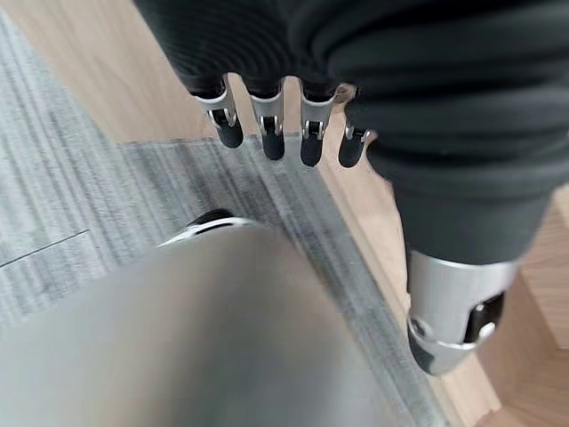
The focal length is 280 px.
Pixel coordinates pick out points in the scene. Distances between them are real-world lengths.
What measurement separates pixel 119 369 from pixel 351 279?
23.60 inches

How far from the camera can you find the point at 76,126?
58.6 centimetres

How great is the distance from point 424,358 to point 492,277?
0.037 metres

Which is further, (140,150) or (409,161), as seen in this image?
(140,150)

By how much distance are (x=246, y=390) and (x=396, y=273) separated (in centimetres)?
57.6

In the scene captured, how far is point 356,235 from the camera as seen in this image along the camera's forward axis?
0.675 metres

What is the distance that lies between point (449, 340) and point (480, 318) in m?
0.011

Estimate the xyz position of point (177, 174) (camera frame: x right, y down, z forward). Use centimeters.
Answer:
(-25.1, -12.0, 61.8)

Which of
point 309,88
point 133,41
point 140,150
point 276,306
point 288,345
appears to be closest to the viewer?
point 309,88

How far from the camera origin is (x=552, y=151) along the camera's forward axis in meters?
0.049

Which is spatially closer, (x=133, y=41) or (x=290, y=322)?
(x=290, y=322)

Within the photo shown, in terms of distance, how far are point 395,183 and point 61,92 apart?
0.782 m

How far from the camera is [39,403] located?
4.52 inches

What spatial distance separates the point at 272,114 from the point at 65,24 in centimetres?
34.1

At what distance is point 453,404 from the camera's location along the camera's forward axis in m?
0.607

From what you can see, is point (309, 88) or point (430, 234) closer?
point (430, 234)

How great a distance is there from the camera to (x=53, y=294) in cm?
52.9

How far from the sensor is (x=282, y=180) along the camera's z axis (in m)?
0.677

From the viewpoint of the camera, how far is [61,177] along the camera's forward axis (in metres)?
0.564

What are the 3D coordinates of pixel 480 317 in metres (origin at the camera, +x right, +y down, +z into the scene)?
(0.048, 0.022, 0.071)

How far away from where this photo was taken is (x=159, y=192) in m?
0.604

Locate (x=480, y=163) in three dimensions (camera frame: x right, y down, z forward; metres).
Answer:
(0.036, -0.012, 0.053)

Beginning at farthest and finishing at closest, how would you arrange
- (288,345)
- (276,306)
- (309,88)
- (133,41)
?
1. (133,41)
2. (276,306)
3. (288,345)
4. (309,88)
